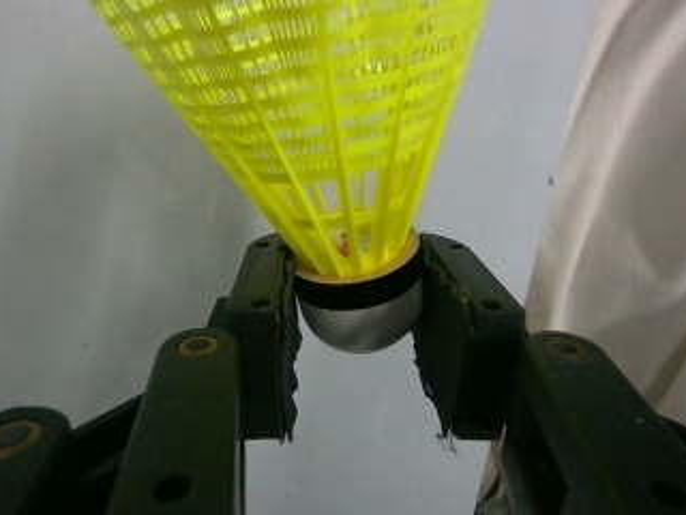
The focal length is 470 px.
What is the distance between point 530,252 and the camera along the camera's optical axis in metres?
0.18

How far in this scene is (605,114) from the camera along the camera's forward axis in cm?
21.4

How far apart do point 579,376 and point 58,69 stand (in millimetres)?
144

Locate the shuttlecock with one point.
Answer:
[307,119]

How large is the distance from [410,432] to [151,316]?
103 mm

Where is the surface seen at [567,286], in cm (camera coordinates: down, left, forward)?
(1.3, -10.2, 21.9)

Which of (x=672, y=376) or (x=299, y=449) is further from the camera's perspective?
(x=672, y=376)

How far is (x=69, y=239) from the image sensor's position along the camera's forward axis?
0.13 m

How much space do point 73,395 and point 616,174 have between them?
23.0 cm

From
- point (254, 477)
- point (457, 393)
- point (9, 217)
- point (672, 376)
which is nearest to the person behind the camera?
point (457, 393)

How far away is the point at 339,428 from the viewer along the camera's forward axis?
0.541 ft

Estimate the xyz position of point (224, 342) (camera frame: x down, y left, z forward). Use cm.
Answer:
(1.3, 1.8, 7.0)

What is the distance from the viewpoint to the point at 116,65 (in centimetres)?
12.9

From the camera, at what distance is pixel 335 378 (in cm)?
16.2

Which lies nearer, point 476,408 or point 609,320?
point 476,408

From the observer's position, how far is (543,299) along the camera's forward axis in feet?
0.72

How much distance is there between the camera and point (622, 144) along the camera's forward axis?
213mm

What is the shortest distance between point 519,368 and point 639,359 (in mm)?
169
